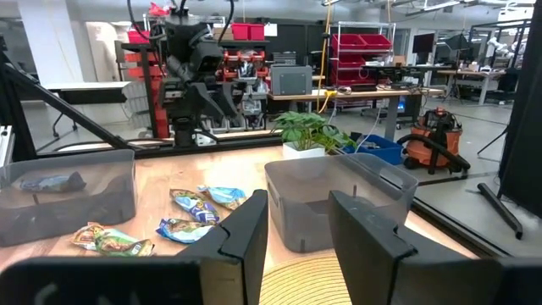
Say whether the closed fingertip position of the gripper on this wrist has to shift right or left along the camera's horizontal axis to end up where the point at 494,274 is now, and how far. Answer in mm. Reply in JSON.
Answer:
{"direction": "right", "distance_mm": 19}

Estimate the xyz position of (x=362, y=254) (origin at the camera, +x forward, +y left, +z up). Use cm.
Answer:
(7.5, -2.5, -2.8)

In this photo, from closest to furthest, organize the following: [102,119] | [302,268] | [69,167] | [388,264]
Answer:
[388,264], [302,268], [69,167], [102,119]

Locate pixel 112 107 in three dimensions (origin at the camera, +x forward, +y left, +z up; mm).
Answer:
(3600, 2130, 620)

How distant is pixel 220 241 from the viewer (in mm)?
63

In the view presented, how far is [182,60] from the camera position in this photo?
539 mm

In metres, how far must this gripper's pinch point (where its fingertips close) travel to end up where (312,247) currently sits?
0.269

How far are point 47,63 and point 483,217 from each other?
5833mm

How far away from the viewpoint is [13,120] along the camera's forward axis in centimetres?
59.5

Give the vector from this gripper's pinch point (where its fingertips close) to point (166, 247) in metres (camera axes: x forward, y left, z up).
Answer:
(0.259, 0.154, -0.109)

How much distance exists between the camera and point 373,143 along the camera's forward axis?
2910 mm

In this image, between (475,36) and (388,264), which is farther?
(475,36)

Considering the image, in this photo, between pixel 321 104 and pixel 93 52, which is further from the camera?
pixel 93 52

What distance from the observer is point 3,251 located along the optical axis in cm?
36.6

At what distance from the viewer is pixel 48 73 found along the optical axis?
4.251 meters

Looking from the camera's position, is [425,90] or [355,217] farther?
[425,90]

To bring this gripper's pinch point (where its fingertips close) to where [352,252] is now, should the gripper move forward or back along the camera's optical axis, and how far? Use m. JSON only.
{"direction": "back", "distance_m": 0.028}

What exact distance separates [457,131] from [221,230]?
3.026m

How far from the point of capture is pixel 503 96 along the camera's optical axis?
5.033m

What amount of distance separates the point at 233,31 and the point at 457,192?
2255mm

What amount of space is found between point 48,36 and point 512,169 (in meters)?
6.029

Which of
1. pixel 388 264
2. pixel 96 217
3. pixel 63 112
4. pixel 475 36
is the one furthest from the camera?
pixel 475 36

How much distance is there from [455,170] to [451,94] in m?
3.481

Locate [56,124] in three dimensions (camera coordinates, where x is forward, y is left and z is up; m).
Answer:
(3.532, 2.830, 0.378)

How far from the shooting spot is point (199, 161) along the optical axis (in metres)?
0.685

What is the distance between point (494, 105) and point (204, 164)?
6.653 metres

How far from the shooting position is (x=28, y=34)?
13.361ft
